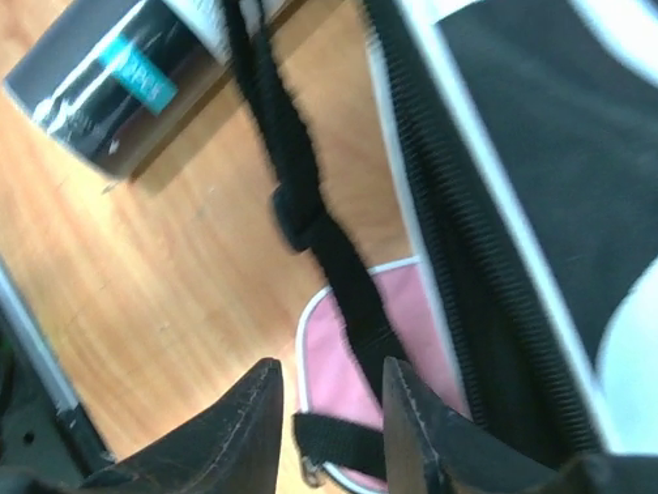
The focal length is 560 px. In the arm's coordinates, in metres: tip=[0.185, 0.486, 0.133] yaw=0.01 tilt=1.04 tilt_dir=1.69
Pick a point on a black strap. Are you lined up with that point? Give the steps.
Black strap: at (337, 442)
Going straight down, the gripper lands at: (360, 379)
Error right in the picture ~ -0.010 m
Error up in the picture ~ -0.025 m
Picture right, in the arm's axes = (cos(yaw), sin(yaw)) = (cos(0.01), sin(0.01)) = (1.000, 0.010)
Picture up, in the arm's axes = (-sin(yaw), cos(yaw)) = (-0.010, 1.000)
Move = error right * picture right + error up * picture up = -0.010 * (1.000, 0.010) + (-0.025) * (-0.010, 1.000) = (-0.010, -0.025) m
Goal = tip + move = (0.185, 0.486) + (-0.010, -0.025) = (0.175, 0.461) m
Length of the move = sqrt((-0.010)**2 + (-0.025)**2) = 0.027 m
Lined up (within 0.02 m)? 0.027 >= 0.02, so no
